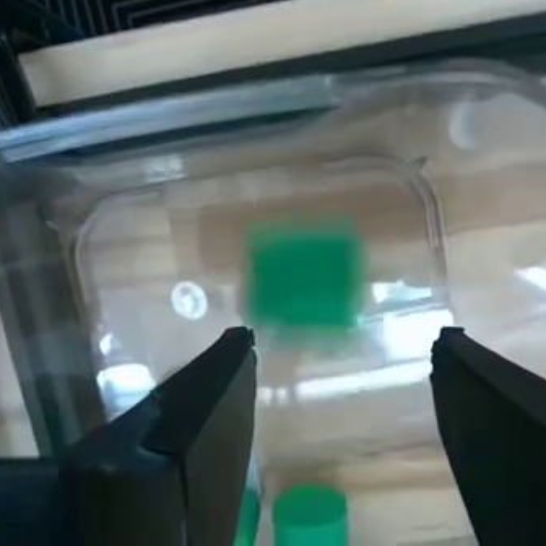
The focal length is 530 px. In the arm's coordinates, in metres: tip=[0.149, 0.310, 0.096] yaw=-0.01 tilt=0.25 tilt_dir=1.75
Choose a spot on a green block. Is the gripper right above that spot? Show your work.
Green block: at (304, 255)
Where the gripper would land: (336, 281)
Gap right in the picture ≈ -0.012 m
Gap up in the picture ≈ 0.010 m
Picture right, in the arm's axes = (cos(yaw), sin(yaw)) = (cos(-0.01), sin(-0.01)) = (1.000, -0.010)
Picture up, in the arm's axes = (-sin(yaw), cos(yaw)) = (0.010, 1.000)
Move = gap right × picture right + gap up × picture up = -0.012 × (1.000, -0.010) + 0.010 × (0.010, 1.000) = (-0.012, 0.010) m
New position = tip + move = (0.149, 0.310) + (-0.012, 0.010) = (0.137, 0.320) m
Length of the move = √((-0.012)² + 0.010²) = 0.016 m
Lined up (within 0.02 m)? 0.016 < 0.02, so yes
